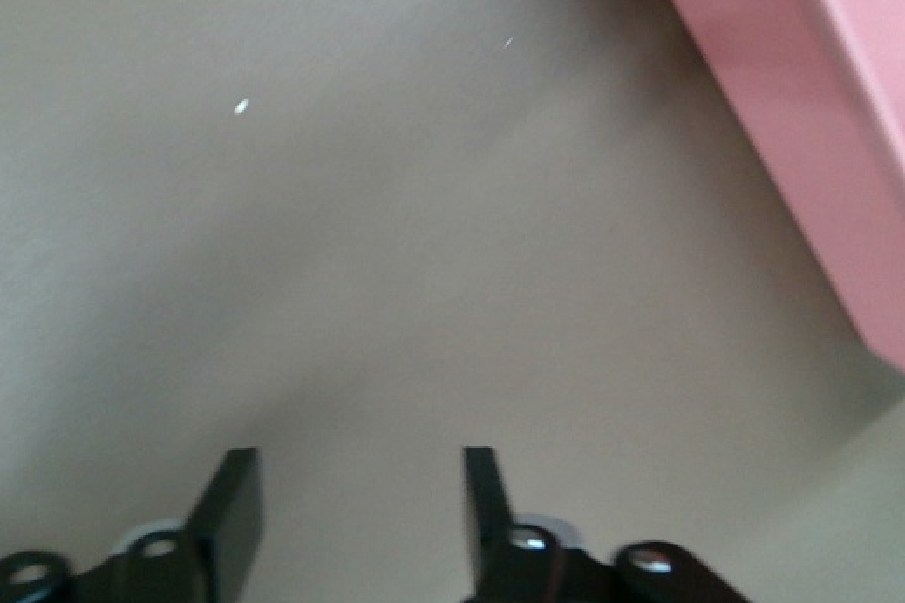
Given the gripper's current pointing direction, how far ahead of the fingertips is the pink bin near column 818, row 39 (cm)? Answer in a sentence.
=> Moving straight along its axis, the tool tip reaches the level of the pink bin near column 818, row 39 after 5.5 cm.
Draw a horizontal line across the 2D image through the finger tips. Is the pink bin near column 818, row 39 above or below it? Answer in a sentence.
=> The pink bin near column 818, row 39 appears above the finger tips in the 2D image.
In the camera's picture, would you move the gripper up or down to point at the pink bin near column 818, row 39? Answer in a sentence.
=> In image space, the end effector points at the pink bin near column 818, row 39 after moving up.
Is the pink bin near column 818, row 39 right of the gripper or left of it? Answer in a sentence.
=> With the gripper as reference, the pink bin near column 818, row 39 sits to the right.
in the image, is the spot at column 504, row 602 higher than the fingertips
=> No.
